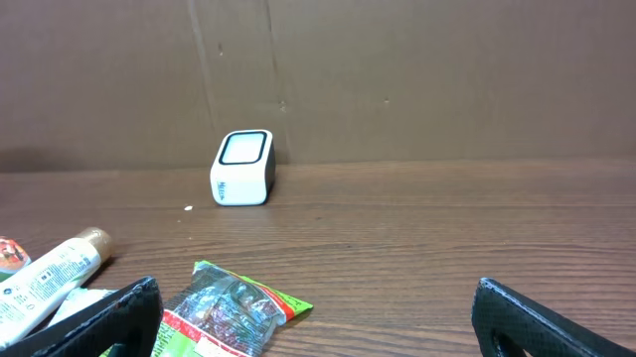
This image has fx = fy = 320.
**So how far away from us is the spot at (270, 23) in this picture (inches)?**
around 22 in

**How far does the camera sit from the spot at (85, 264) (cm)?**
around 38 cm

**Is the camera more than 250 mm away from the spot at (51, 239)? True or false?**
true

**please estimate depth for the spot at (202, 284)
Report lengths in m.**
around 0.30 m

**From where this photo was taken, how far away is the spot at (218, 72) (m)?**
around 0.60 m

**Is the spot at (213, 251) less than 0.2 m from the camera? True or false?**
false

